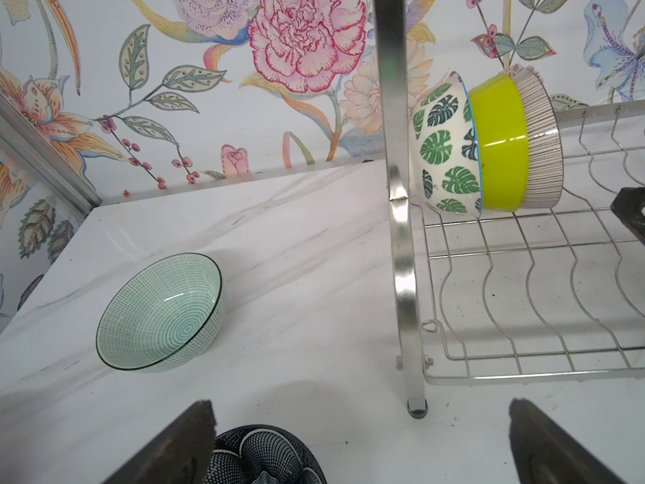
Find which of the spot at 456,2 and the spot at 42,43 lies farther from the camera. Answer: My answer is the spot at 42,43.
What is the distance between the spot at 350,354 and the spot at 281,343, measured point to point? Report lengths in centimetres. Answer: Approximately 7.2 cm.
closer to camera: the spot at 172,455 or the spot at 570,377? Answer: The spot at 172,455.
